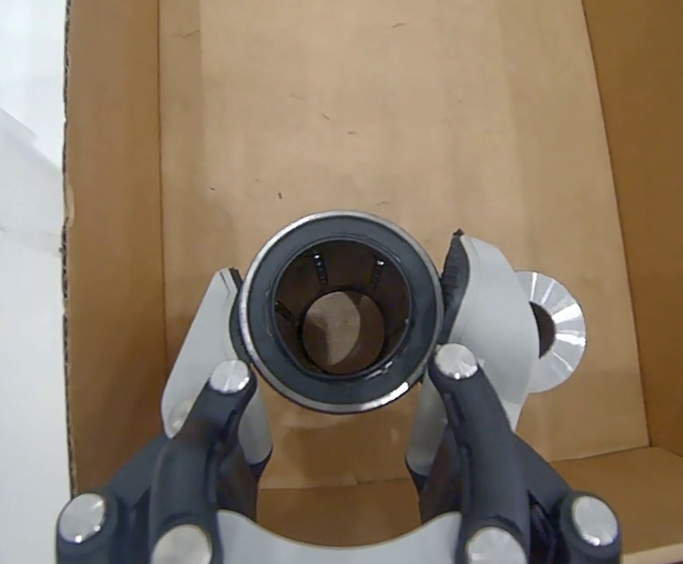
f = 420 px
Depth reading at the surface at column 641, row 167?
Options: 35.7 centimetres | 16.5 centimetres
16.5 centimetres
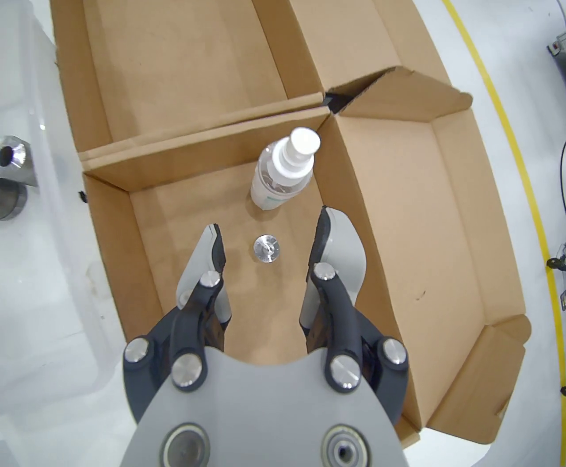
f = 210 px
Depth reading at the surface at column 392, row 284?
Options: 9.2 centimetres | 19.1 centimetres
19.1 centimetres
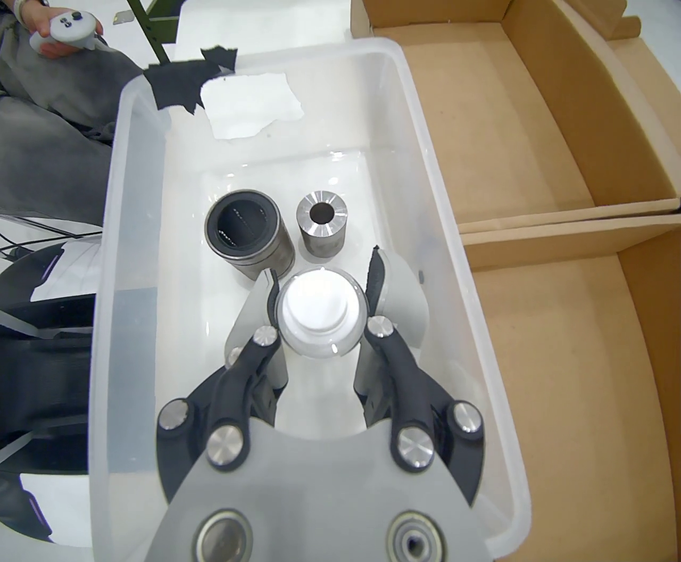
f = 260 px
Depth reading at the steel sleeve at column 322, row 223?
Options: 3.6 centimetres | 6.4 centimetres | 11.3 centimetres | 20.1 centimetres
20.1 centimetres
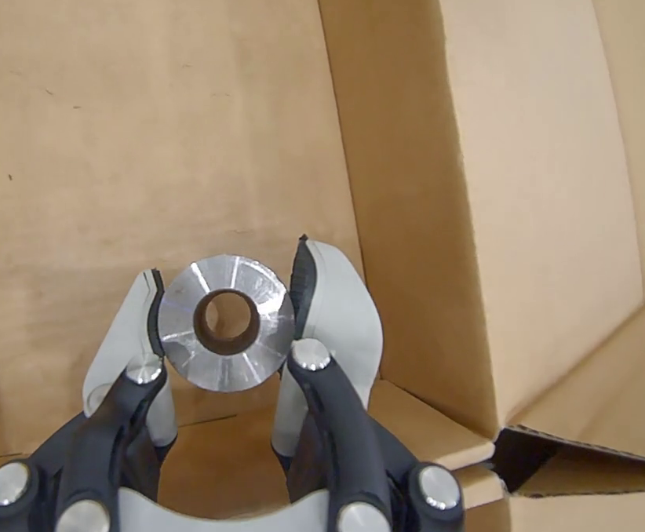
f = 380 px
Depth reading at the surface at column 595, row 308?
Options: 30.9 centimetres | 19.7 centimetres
19.7 centimetres
